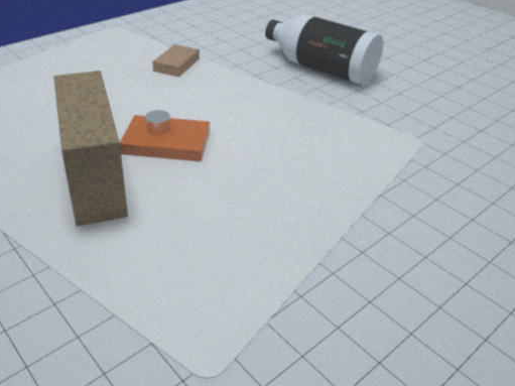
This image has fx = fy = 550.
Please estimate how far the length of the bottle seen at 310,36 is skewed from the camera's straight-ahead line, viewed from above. roughly 57 degrees
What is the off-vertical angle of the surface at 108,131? roughly 90 degrees
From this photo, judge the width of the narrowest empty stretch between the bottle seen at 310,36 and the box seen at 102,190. roughly 0.286 metres
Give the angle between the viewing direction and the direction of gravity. roughly 51 degrees
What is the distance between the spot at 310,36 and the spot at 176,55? roughly 0.187 metres
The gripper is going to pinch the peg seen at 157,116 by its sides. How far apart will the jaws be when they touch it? roughly 0.028 metres
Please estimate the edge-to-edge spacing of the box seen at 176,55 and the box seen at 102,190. roughly 0.166 metres
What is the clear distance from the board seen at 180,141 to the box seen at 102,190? roughly 0.007 metres
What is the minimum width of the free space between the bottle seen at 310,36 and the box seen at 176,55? roughly 0.099 metres
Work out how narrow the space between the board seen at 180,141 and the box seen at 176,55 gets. roughly 0.128 metres
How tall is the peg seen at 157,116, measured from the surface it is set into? roughly 0.016 metres
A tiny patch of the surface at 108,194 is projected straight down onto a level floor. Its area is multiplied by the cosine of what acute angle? roughly 90 degrees
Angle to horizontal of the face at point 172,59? roughly 1 degree
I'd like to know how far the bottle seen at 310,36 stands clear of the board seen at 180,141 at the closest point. roughly 0.199 metres
